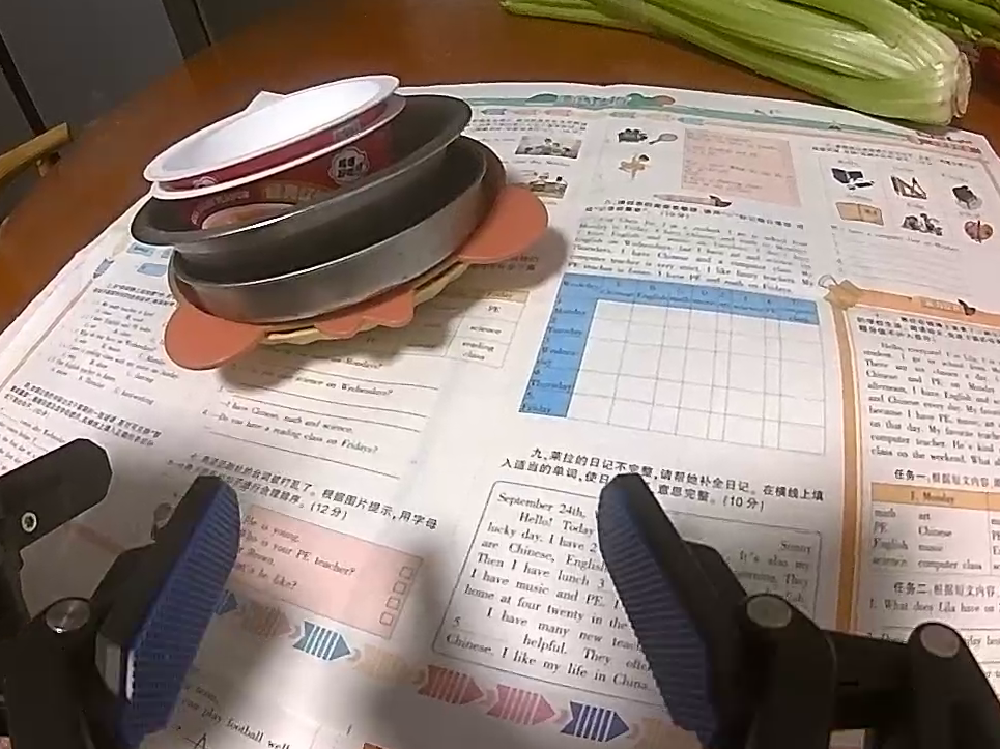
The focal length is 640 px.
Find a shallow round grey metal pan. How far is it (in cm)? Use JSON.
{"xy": [421, 232], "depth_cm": 22.0}
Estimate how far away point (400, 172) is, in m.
0.208
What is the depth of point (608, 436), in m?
0.200
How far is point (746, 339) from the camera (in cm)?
21.6
